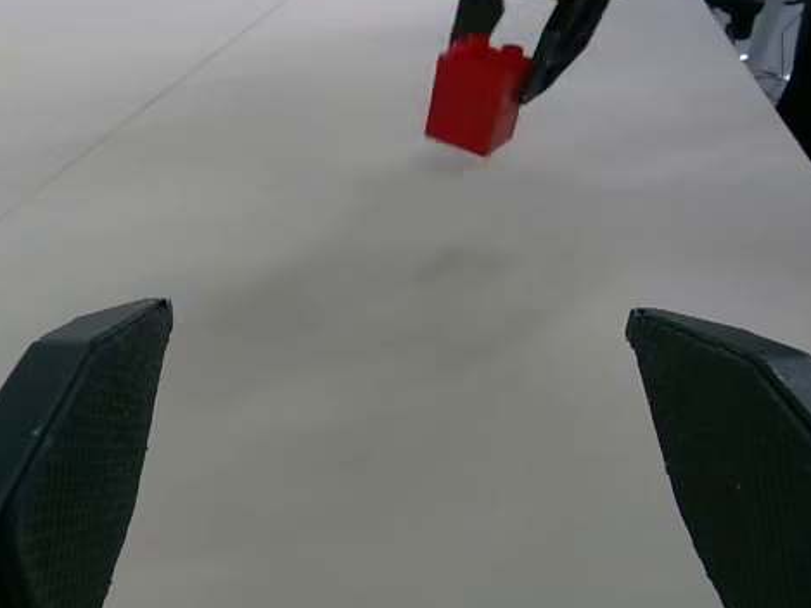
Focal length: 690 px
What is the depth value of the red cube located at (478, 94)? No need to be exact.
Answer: 31 cm
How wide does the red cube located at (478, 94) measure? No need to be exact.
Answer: 4 cm
